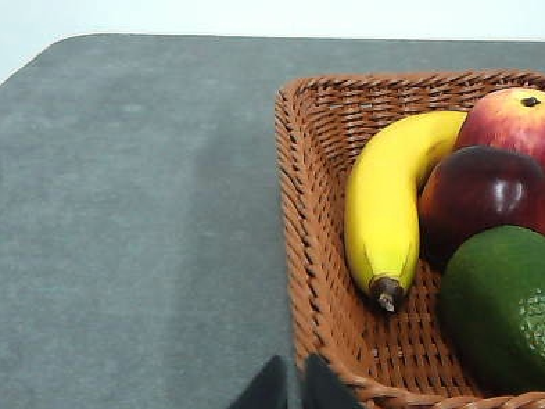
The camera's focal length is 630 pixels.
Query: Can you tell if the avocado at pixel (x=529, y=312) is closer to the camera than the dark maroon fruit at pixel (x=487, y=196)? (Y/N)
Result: Y
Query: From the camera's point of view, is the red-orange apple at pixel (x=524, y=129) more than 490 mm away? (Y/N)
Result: N
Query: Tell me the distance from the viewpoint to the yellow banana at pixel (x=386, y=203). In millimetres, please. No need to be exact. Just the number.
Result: 318
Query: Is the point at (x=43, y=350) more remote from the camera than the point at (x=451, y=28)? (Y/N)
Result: N
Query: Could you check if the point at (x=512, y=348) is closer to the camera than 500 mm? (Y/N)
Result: Y
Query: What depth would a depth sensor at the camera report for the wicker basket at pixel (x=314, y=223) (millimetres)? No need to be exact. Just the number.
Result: 279
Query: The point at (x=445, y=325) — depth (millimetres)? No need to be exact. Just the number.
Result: 282
